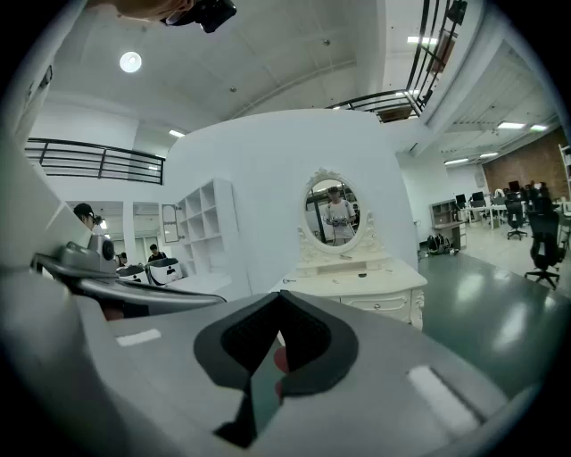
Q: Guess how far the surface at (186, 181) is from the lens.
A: approximately 2.06 meters
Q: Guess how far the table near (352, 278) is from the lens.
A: approximately 0.80 meters
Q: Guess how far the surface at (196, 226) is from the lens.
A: approximately 1.66 meters
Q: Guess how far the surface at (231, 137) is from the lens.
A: approximately 1.55 meters
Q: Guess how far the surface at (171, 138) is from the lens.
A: approximately 3.43 meters
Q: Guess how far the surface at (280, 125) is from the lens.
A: approximately 1.24 meters
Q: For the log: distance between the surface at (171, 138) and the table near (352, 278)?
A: approximately 6.12 meters
